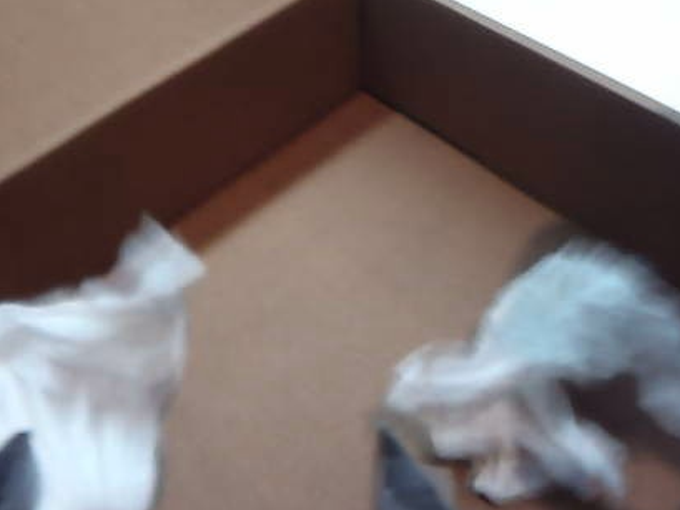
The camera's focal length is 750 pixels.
the box at pixel (54, 0) offset from fingertips along pointing direction: 20.1cm.
the box at pixel (54, 0) L-R distance from jaws: Left: 7.3cm.
